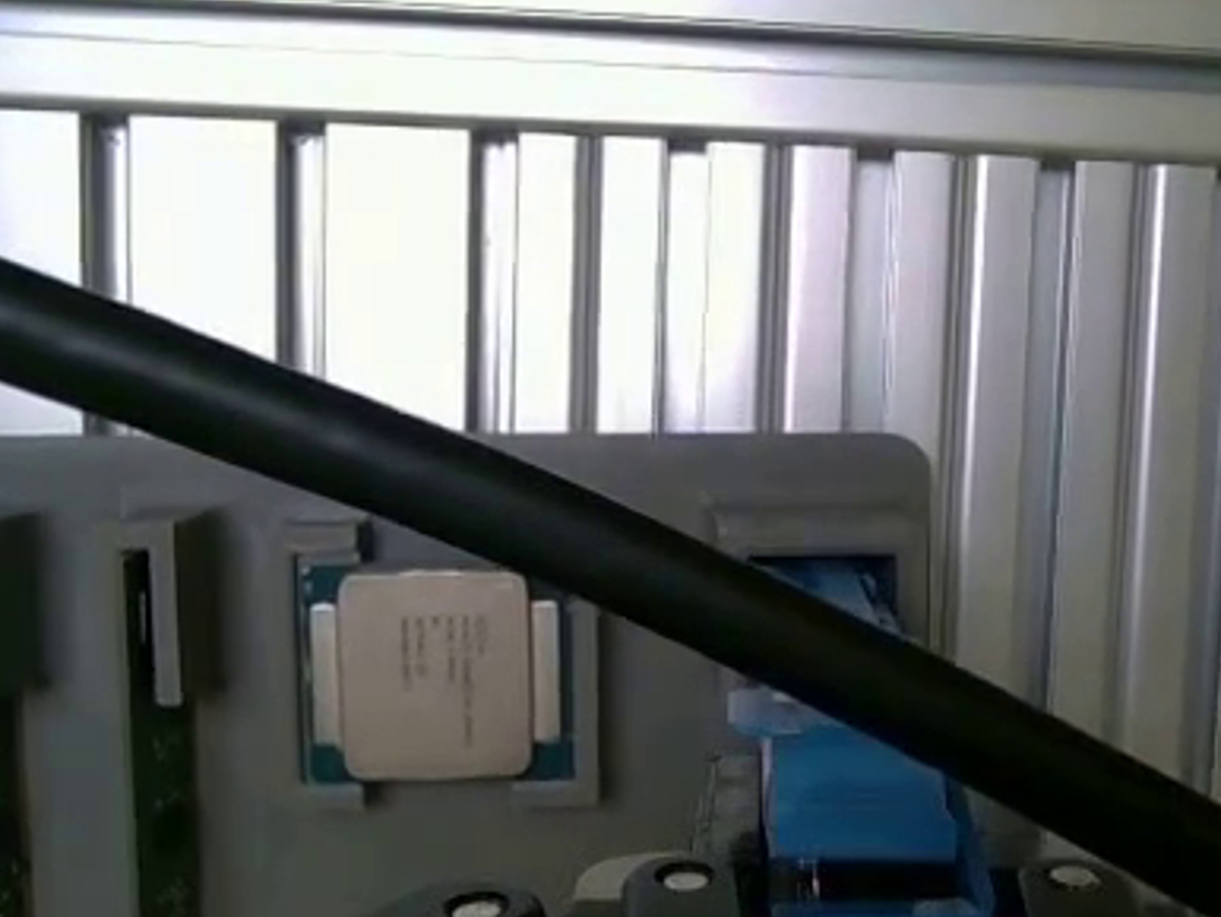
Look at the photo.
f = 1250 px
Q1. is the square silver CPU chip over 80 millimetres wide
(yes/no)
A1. No.

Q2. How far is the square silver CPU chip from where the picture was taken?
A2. It's 246 millimetres away.

